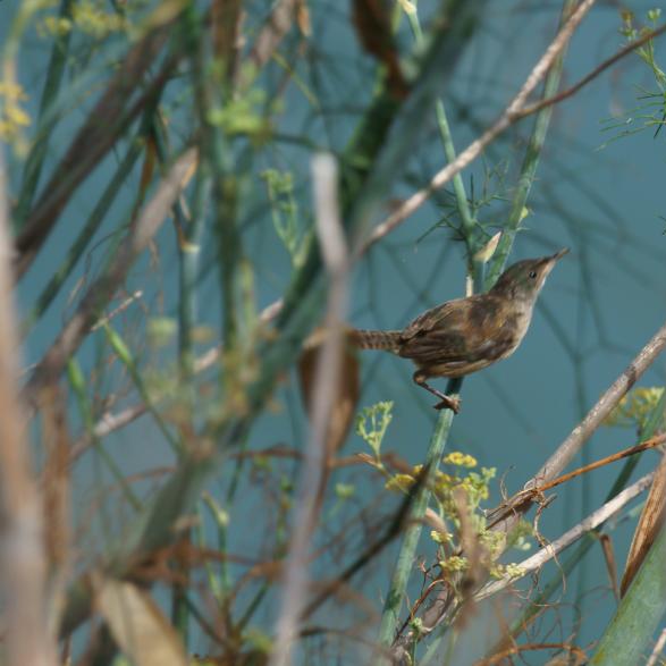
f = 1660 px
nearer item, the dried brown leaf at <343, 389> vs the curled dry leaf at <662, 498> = The dried brown leaf.
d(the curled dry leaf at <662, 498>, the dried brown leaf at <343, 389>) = 31.3 centimetres.
